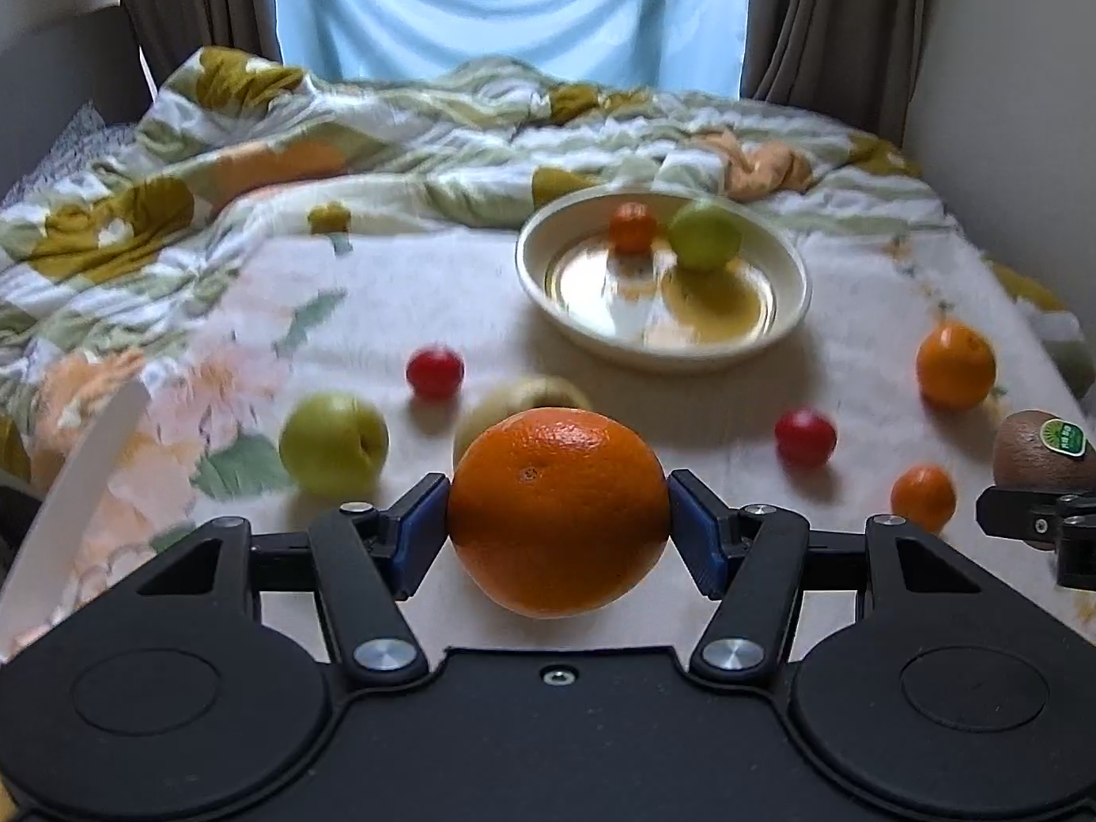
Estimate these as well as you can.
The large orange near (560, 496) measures 4.8cm across.
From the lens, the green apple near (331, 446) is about 24.6cm away.
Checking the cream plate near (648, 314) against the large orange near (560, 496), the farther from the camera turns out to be the cream plate.
